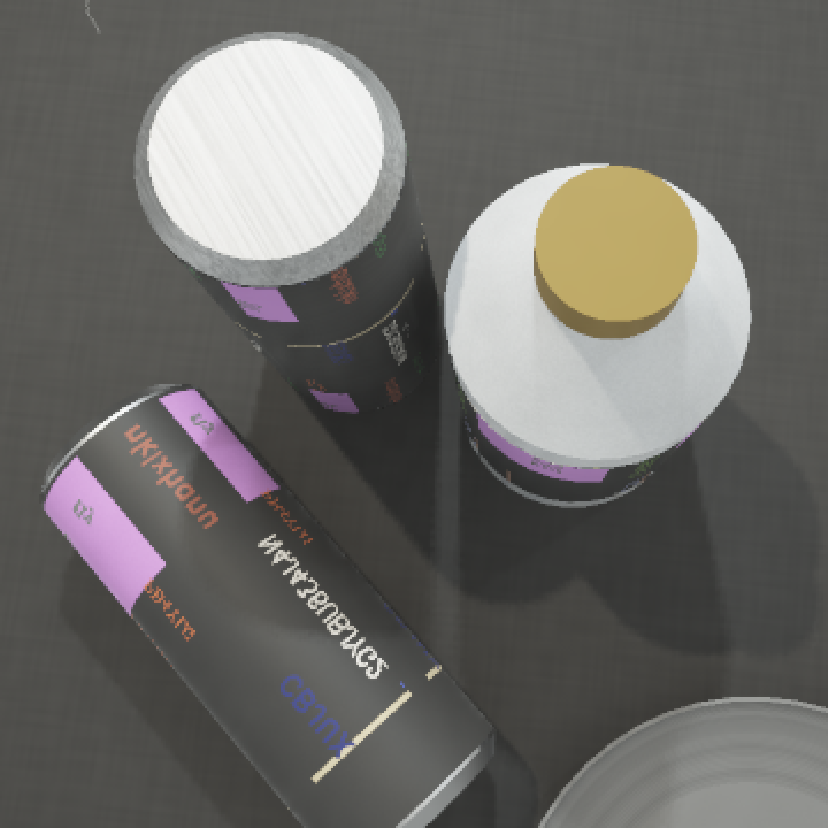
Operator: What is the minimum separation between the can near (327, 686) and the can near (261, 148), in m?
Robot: 0.019
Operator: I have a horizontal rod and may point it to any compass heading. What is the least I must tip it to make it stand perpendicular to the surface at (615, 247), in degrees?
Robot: 90
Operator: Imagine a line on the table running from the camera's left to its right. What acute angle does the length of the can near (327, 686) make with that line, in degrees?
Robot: 49
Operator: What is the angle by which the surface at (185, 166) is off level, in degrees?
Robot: 0
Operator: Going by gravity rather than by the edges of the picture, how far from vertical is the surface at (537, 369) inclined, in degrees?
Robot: 37
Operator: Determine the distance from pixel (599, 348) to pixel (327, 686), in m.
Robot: 0.115
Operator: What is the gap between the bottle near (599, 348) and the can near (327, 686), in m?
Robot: 0.047
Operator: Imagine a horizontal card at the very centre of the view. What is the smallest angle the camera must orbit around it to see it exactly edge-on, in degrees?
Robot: 78
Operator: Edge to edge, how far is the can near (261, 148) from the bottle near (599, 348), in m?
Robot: 0.009
